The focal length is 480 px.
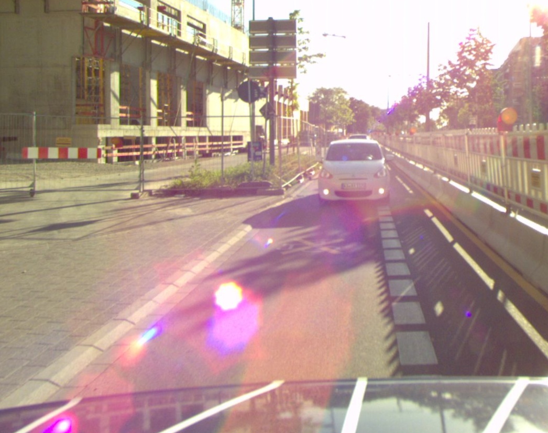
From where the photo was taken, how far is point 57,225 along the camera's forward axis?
32.1 ft

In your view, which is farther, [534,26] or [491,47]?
[491,47]

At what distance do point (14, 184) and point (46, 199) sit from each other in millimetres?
4468

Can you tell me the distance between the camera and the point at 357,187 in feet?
36.5

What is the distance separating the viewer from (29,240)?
8490 mm

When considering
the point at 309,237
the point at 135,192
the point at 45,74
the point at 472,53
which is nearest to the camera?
the point at 309,237

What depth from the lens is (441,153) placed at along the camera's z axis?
1023 centimetres

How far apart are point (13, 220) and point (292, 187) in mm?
7065

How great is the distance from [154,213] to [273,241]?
3.61m

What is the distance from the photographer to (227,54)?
41.7 meters

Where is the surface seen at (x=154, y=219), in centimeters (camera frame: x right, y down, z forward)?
(-224, -1, 1021)

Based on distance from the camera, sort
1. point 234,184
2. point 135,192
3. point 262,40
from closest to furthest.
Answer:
point 234,184 → point 135,192 → point 262,40

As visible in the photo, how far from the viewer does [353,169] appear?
35.0 ft

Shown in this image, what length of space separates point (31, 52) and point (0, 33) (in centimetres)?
209

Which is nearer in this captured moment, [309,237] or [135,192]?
[309,237]

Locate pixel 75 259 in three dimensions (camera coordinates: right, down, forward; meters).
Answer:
(-2.56, 0.52, 7.23)

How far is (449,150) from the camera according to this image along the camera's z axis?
9.28 metres

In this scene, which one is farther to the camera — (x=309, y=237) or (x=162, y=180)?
(x=162, y=180)

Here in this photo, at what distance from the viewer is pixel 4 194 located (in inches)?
572

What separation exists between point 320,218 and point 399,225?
1864 mm

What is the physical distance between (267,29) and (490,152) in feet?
42.1

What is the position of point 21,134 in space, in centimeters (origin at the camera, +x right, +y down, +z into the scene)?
(-1309, -457, 2810)

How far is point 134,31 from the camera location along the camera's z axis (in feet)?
87.2
